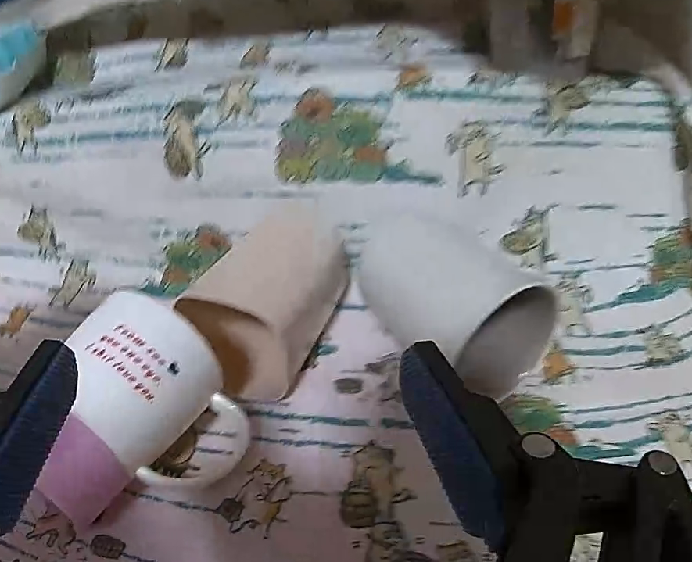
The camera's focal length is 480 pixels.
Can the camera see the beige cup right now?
yes
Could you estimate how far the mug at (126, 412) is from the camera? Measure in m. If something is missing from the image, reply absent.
0.190 meters
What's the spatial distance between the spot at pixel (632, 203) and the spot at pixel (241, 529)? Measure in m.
0.343 meters
